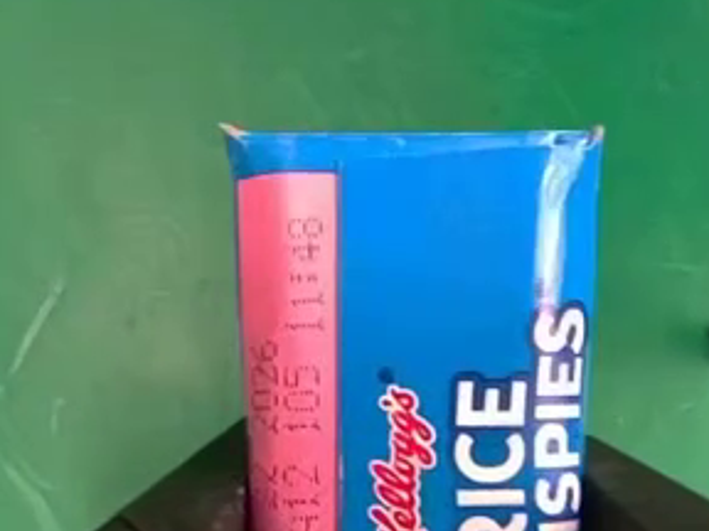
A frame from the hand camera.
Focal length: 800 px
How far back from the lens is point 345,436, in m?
Approximately 0.079 m.
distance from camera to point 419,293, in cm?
Close to 8.0 cm.
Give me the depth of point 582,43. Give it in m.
Maybe 0.220 m.
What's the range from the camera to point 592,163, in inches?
Roughly 3.2 in.
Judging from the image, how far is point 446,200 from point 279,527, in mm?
My estimate is 37 mm.
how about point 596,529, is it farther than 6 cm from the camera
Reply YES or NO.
YES
